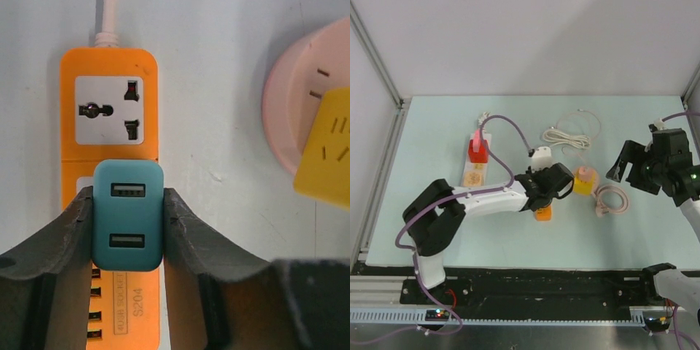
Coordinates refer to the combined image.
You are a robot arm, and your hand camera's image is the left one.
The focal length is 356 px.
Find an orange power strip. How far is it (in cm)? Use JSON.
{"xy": [115, 79], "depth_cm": 17.5}
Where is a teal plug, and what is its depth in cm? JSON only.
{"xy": [128, 232], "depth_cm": 12.4}
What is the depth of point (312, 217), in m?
0.222
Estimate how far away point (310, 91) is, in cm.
18.9
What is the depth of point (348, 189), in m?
0.148
